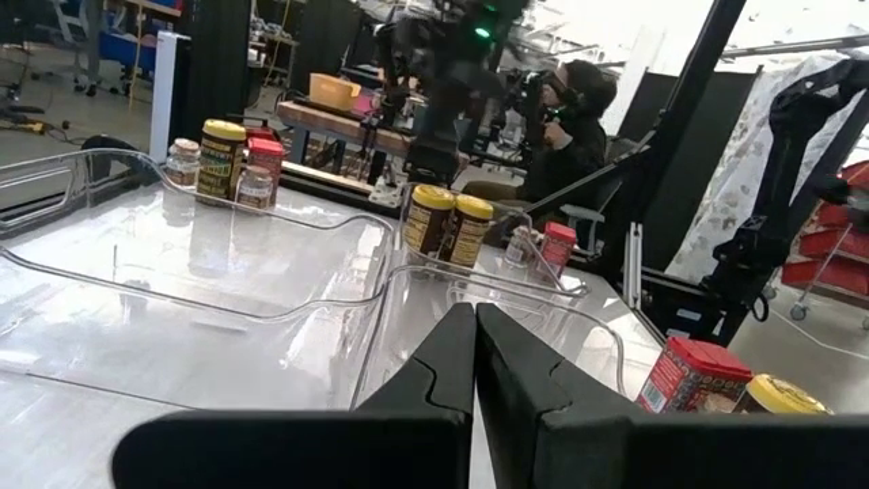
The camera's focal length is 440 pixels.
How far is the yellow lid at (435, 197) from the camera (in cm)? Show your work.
True size: about 5.0 cm
Edges: (413, 193), (454, 201)
Apparent size = sqrt((454 - 413)^2 + (201 - 193)^2) = 42 px
Distance from the camera = focal length * true size / apparent size = 440 * 5.0 / 42 = 52.4 cm
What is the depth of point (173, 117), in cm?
273.5
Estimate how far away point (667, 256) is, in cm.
352.5
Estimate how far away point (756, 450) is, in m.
0.035
